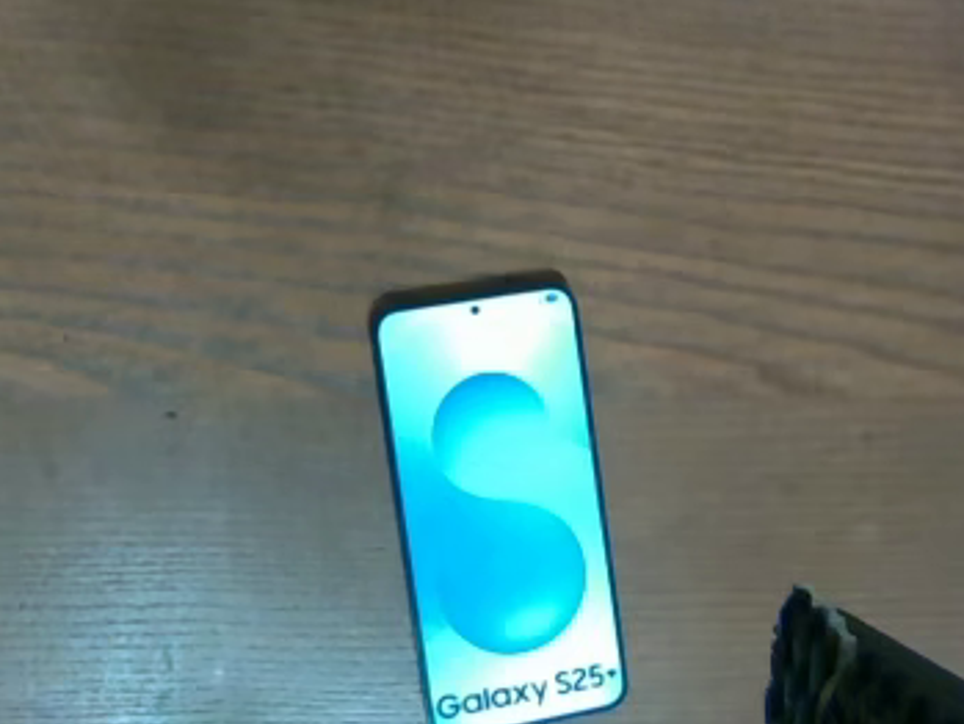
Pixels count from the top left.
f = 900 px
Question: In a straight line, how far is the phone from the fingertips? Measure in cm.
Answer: 22.8 cm

